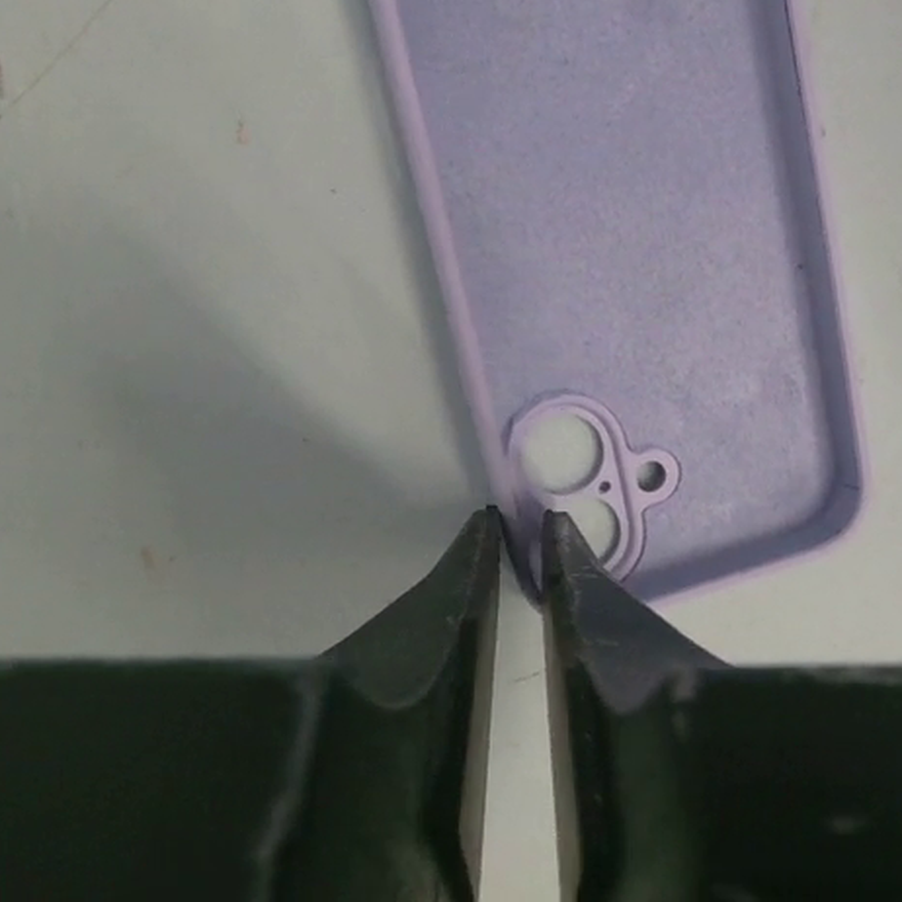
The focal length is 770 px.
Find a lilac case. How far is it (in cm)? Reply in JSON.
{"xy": [606, 129], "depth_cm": 14.5}
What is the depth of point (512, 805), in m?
0.163
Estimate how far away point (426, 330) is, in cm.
14.3
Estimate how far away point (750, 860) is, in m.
0.029
